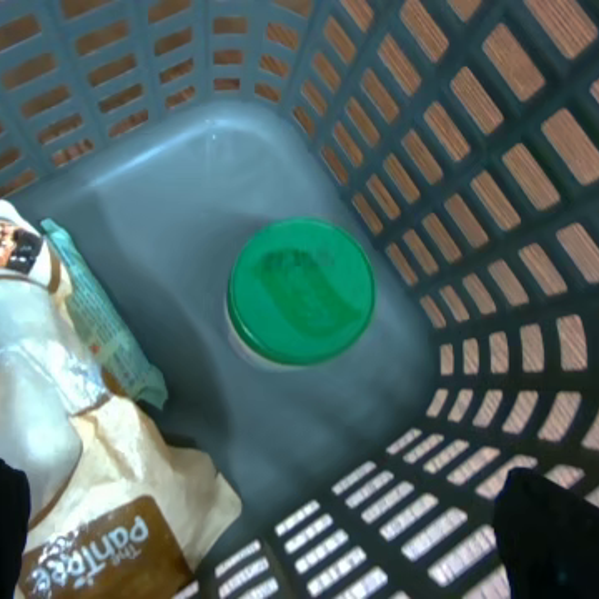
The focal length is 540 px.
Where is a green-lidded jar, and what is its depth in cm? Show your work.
Location: (300, 300)
Opposite edges: (301, 218), (301, 366)
Span in the image = 366 − 218 = 148 px
Physical span ≈ 6.7 cm
Depth = focal length × physical span ÷ span in the image = 540 × 6.7 ÷ 148 = 24.4 cm
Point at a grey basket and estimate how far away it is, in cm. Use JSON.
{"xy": [538, 140], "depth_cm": 18.6}
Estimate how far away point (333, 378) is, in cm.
31.7
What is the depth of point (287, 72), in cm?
29.9
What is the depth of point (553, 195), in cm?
19.3
